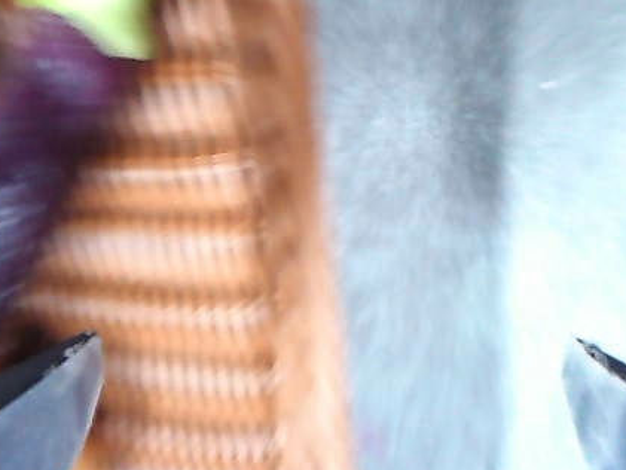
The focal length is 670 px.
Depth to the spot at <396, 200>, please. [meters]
Maybe 0.173 m.
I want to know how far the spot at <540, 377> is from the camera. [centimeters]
Maybe 17.8 cm.
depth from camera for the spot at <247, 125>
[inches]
Approximately 6.8 in.
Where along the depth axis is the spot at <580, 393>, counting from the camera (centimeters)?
10.1 cm.
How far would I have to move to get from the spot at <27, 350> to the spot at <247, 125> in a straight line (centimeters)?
Close to 12.3 cm.
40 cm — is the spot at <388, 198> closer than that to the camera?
Yep
